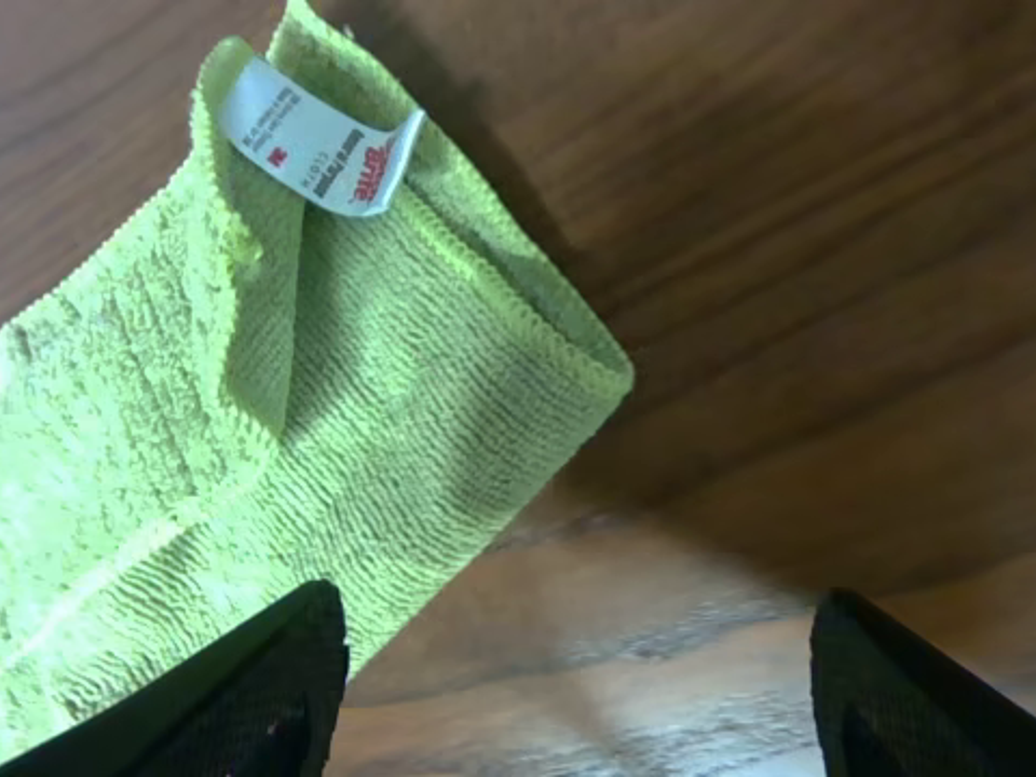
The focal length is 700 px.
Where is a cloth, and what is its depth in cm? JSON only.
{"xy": [301, 387], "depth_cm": 14.0}
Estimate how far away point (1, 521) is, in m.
0.162
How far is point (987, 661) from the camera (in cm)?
11.0
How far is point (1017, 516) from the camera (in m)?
0.110
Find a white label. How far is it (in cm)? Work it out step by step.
Position in the image: (337, 160)
Edges: (220, 110), (403, 170)
Span in pixels = sqrt((403 - 220)^2 + (170 - 110)^2) = 193 px
Physical span ≈ 3.1 cm
Distance from the camera = focal length * physical span / span in pixels = 700 * 3.1 / 193 = 11.2 cm
